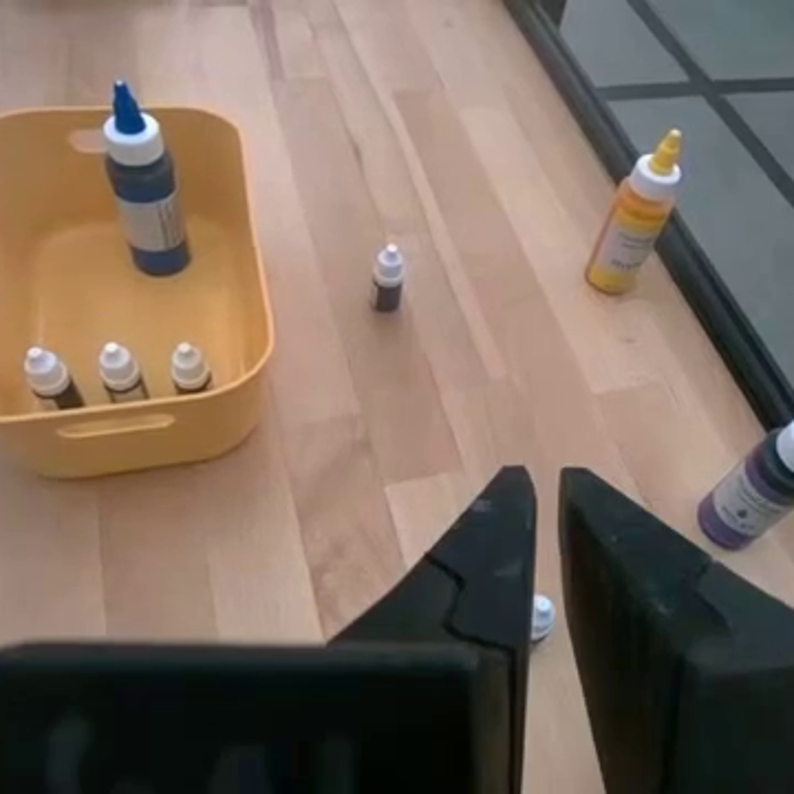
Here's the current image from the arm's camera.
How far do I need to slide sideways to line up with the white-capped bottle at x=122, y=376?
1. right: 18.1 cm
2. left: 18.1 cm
2. left: 18.1 cm
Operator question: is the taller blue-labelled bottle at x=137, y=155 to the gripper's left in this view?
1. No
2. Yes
2. Yes
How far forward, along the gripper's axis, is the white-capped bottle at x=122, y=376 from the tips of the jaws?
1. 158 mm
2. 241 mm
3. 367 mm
2. 241 mm
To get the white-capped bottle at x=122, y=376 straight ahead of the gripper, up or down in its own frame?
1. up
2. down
2. down
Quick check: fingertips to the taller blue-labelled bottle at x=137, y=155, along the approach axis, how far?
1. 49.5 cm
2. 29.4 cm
2. 29.4 cm
